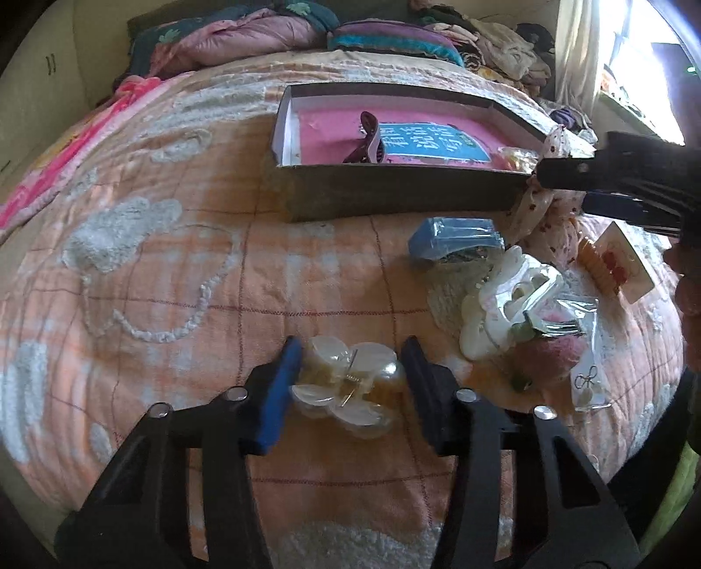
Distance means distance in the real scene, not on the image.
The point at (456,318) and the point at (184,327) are 13.9 centimeters apart.
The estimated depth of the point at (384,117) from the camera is 27.8 centimeters.
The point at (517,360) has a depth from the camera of 10.4 centimeters.
